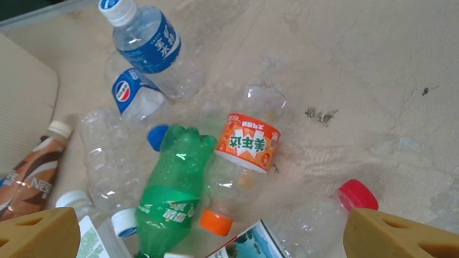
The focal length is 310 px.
A puck slides from the brown coffee bottle near (25, 176) horizontally toward the right border of the image. Will it go over the image's central vertical line?
A) yes B) no

A

If the brown coffee bottle near (25, 176) gets towed away from the middle of the image, which side goes first, right or left?
A) left B) right

A

If this photo were rotated 90 degrees clockwise, would the orange-labelled bottle near (246, 149) be above or below the green bottle near (168, 199)?
A) below B) above

A

Held up as a printed transparency and seen from its printed side, which side of the green bottle near (168, 199) would the orange-labelled bottle near (246, 149) be on, right or left?
A) right B) left

A

